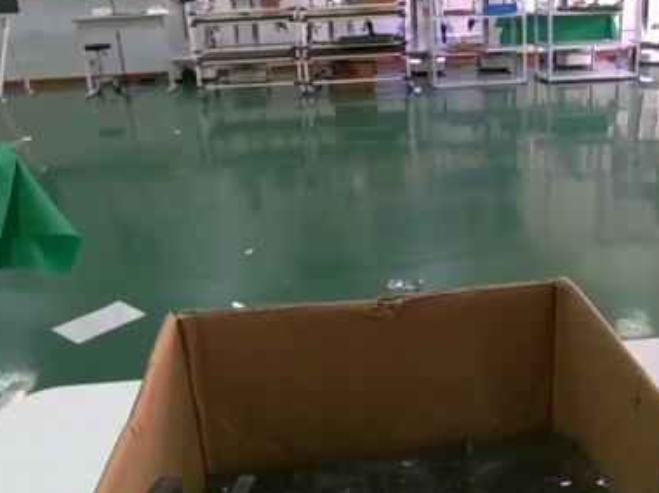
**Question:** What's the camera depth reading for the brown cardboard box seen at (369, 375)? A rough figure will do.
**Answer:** 43 cm

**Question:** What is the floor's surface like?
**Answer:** It is smooth and glossy, with visible reflections.

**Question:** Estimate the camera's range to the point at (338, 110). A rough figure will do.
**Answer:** 564 cm

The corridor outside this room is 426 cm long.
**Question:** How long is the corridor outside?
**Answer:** The corridor outside is 426 cm long.

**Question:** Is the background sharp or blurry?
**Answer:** Somewhat blurry

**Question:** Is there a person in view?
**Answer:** No, nobody is visible.

